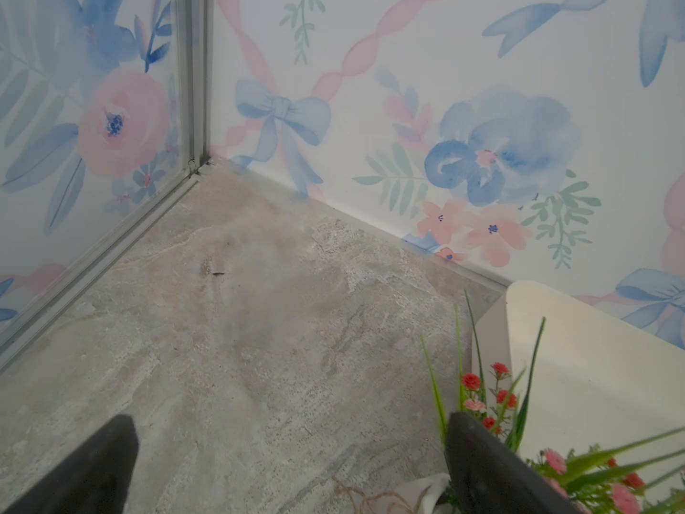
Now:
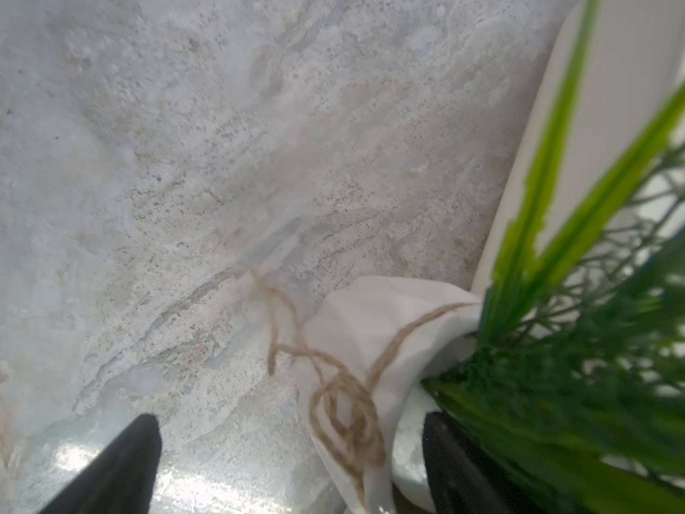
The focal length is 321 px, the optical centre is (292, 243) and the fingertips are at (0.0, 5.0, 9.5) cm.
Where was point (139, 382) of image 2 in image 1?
out of view
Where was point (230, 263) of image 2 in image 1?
[317, 474]
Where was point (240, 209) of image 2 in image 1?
[321, 438]
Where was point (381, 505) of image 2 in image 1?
out of view
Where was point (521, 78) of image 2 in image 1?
[460, 361]
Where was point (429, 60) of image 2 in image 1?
[408, 354]
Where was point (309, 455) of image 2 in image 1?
out of view
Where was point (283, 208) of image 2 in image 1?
[344, 438]
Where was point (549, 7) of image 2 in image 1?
[463, 326]
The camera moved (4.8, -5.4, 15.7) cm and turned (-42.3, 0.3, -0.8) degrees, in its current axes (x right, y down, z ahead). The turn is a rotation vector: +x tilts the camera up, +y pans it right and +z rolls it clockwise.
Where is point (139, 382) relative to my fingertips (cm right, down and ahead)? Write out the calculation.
Match in image 1: out of view, so can't triangulate
Depth by eye ≈ 14.6 cm
Right of the camera ≈ -7.0 cm
Down from the camera ≈ 5.9 cm
Offset = (right, down, depth) - fingertips = (-7.0, 5.9, 14.6) - (0.0, 5.0, 9.5) = (-7.0, 0.9, 5.1) cm
Is that point where the fingertips would close? no
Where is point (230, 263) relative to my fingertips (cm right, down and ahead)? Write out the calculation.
Match in image 1: (317, 474)
Lens distortion: small
With the camera's turn undone = (317, 474) rotated by (42.3, -0.3, 0.8) degrees = (310, 206)
Shift in x = 310 - 230 = 80 px
Pixels from centre = 310 - 292 = 18 px
Depth = (focal length · move right - pixels from centre · move ahead) / shift = (321 · 4.8 - 18 · 15.7) / 80 = (1540.8 - 282.6) / 80 = 1258.2 / 80 = 15.7 cm
Right of the camera = (x - centre x) · depth / focal length = (230 - 292) · 15.7 / 321 = -3.0 cm
Down from the camera = (y - centre y) · depth / focal length = (263 - 243) · 15.7 / 321 = 1.0 cm
Offset = (right, down, depth) - fingertips = (-3.0, 1.0, 15.7) - (0.0, 5.0, 9.5) = (-3.0, -4.0, 6.2) cm
Is that point where the fingertips would close? no
